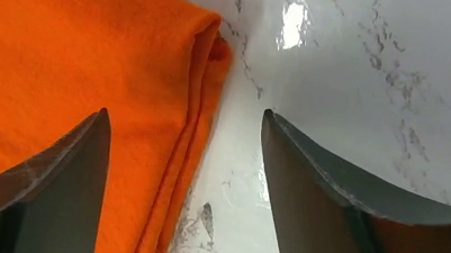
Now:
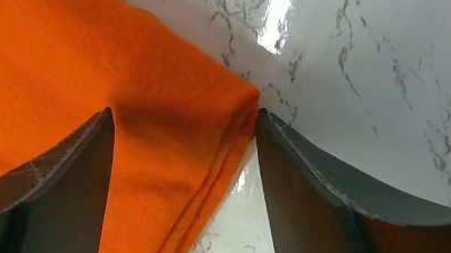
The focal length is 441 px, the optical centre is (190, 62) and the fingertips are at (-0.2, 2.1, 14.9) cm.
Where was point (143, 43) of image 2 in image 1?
out of view
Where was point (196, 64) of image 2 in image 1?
[160, 1]
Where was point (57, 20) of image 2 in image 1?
out of view
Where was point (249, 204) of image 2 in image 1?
[221, 138]
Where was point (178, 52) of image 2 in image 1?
out of view
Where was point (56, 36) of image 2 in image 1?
out of view
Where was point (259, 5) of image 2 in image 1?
out of view
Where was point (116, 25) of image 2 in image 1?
out of view
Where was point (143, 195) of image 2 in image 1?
[134, 144]
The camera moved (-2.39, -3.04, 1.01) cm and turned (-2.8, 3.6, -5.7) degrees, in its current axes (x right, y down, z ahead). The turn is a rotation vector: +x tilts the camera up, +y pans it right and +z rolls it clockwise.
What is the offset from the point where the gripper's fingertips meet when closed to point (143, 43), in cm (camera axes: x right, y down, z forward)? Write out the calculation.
Same point in image 1: out of view, so can't triangulate
Depth by eye ~ 16.2 cm
Right of the camera = (x - centre x) * depth / focal length = (143 - 190) * 16.2 / 441 = -1.7 cm
Down from the camera = (y - centre y) * depth / focal length = (43 - 62) * 16.2 / 441 = -0.7 cm
From the fingertips = (right, down, depth) - fingertips = (-1.7, -0.7, 16.2) - (-0.2, 2.1, 14.9) = (-1.5, -2.8, 1.3) cm
Would closing now pinch that exact spot? no
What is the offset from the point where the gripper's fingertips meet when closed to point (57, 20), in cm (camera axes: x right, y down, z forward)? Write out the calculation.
Same point in image 1: out of view, so can't triangulate
Depth by eye ~ 18.0 cm
Right of the camera = (x - centre x) * depth / focal length = (57 - 190) * 18.0 / 441 = -5.4 cm
Down from the camera = (y - centre y) * depth / focal length = (20 - 62) * 18.0 / 441 = -1.7 cm
From the fingertips = (right, down, depth) - fingertips = (-5.4, -1.7, 18.0) - (-0.2, 2.1, 14.9) = (-5.2, -3.8, 3.1) cm
Would closing now pinch that exact spot? no
